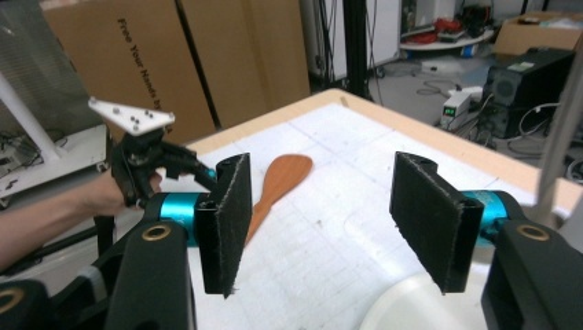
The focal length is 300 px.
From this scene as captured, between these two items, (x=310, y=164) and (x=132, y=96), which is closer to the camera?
(x=310, y=164)

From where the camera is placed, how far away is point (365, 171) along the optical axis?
0.485 m

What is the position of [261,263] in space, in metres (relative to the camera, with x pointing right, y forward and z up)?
(-0.037, 0.369, -0.123)

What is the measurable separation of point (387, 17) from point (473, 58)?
879 millimetres

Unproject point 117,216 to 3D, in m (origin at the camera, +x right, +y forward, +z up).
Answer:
(-0.292, 0.498, -0.088)

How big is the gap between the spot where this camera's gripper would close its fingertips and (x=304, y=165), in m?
0.398

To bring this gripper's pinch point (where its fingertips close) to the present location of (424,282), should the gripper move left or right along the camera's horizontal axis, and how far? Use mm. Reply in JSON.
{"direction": "right", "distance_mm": 125}

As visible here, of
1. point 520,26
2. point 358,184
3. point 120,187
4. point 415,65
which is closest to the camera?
point 120,187

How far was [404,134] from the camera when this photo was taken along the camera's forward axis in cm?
55.3

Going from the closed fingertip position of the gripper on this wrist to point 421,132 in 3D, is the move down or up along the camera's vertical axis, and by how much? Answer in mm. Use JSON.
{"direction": "up", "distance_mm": 68}

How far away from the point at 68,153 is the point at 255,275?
7.706ft

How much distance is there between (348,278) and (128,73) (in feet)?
6.183

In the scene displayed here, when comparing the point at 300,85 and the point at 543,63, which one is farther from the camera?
the point at 300,85

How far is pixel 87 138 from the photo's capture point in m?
2.277

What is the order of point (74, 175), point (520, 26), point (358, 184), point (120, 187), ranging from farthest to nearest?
1. point (520, 26)
2. point (74, 175)
3. point (358, 184)
4. point (120, 187)

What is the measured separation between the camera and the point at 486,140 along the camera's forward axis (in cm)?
159.7

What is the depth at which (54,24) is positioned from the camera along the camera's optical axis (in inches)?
59.45

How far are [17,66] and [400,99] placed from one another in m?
2.758

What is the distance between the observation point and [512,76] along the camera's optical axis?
4.663 ft

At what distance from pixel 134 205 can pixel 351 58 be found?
144.2 cm

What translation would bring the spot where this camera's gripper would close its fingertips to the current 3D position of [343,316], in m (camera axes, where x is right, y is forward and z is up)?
(0.043, 0.186, -0.147)

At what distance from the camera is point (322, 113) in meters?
0.681

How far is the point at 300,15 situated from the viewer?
2113 mm

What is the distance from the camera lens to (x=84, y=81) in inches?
66.13

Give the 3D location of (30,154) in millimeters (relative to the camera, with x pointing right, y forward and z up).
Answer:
(-1829, 2079, 67)

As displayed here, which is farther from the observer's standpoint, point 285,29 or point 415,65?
point 415,65

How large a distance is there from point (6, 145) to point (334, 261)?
8.774 ft
